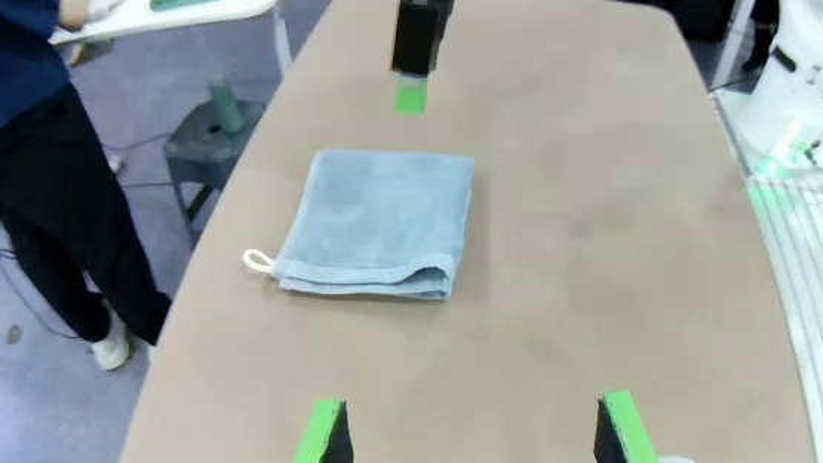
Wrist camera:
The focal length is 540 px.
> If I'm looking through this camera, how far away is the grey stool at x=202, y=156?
1272 mm
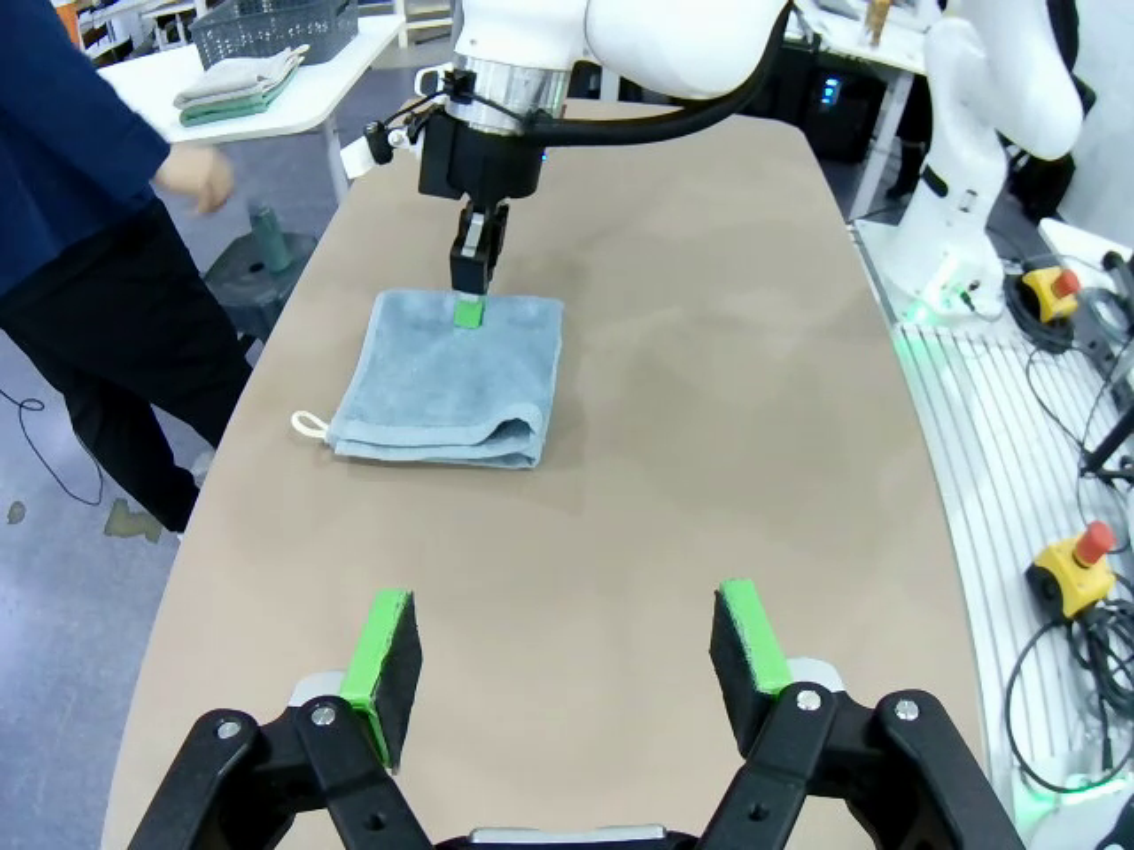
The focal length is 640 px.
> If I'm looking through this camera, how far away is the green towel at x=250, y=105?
859 mm
